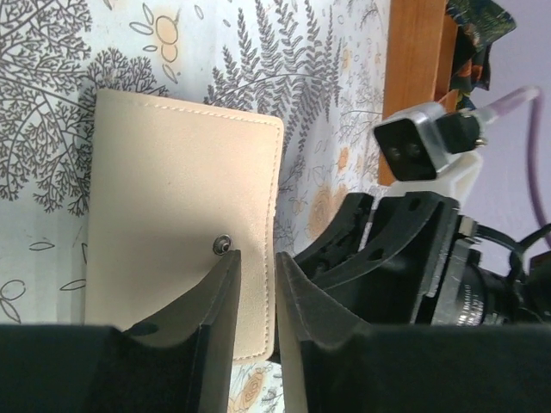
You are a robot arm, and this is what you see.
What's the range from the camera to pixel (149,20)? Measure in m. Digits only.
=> 0.132
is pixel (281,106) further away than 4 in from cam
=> Yes.
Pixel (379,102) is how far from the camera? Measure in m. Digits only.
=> 0.381
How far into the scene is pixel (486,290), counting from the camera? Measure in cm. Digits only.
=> 20.8
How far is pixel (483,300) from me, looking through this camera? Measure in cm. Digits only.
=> 20.5
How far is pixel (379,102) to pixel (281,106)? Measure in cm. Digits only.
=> 19.5
